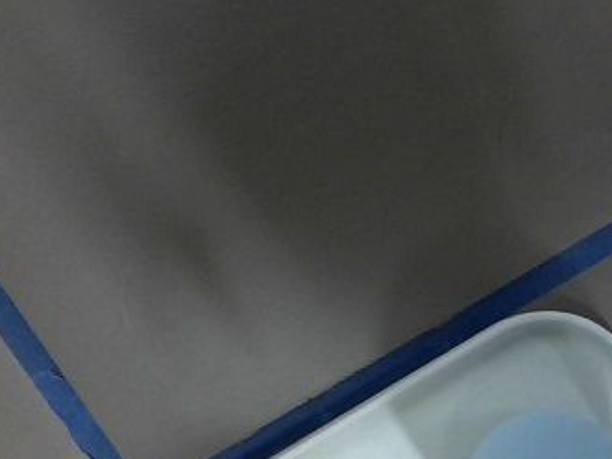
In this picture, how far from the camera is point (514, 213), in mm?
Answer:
Roughly 282 mm
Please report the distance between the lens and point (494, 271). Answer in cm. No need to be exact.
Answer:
Roughly 28 cm
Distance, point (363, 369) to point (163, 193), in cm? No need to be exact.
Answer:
Roughly 9 cm
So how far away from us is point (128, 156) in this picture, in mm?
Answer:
Roughly 281 mm
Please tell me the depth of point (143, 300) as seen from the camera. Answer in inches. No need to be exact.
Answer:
Roughly 11 in
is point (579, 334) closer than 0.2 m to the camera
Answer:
No
